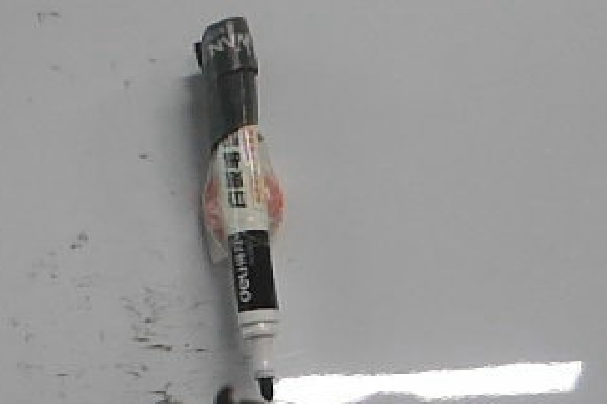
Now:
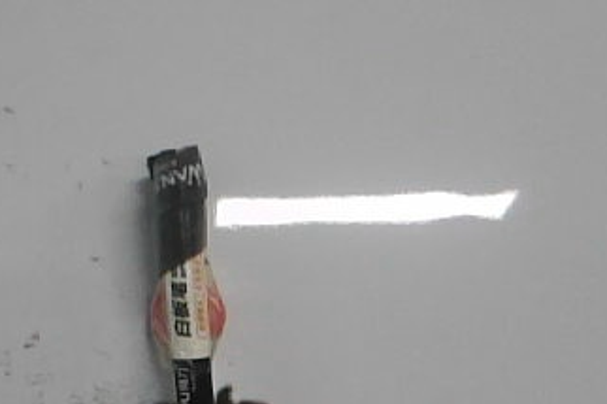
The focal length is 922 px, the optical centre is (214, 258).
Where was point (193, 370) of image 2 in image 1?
[249, 243]
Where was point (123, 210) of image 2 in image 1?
[172, 106]
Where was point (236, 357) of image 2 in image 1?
[296, 255]
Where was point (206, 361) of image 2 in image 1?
[263, 235]
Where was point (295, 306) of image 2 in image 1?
[358, 197]
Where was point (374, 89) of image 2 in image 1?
out of view
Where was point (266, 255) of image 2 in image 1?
[324, 146]
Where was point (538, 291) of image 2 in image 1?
out of view
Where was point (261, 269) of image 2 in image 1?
[319, 160]
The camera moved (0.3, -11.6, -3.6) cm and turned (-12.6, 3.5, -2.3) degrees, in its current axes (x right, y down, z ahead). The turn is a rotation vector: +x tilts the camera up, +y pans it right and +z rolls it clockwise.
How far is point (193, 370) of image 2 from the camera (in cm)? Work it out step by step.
Match in image 1: (249, 243)
Lens distortion: small
With the camera's turn undone = (249, 243) rotated by (12.6, -3.5, 2.3) degrees = (197, 36)
Parallax in y = 36 − 370 = -334 px
Pixels from centre = 36 − 258 = -222 px
Depth = (focal length × move down − pixels from centre × move ahead) / parallax = (922 × (-11.6) − (-222) × (-3.6)) / (-334) = (-10695.2 − 799.2) / (-334) = -11494.4 / (-334) = 34.4 cm
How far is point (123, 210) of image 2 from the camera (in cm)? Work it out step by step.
Match in image 1: (172, 106)
Lens distortion: small
With the camera's turn undone = (172, 106) rotated by (12.6, -3.5, 2.3) degrees = (121, -118)
Parallax in y = -118 − 210 = -328 px
Pixels from centre = -118 − 258 = -376 px
Depth = (focal length × move down − pixels from centre × move ahead) / parallax = (922 × (-11.6) − (-376) × (-3.6)) / (-328) = (-10695.2 − 1353.6) / (-328) = -12048.8 / (-328) = 36.7 cm
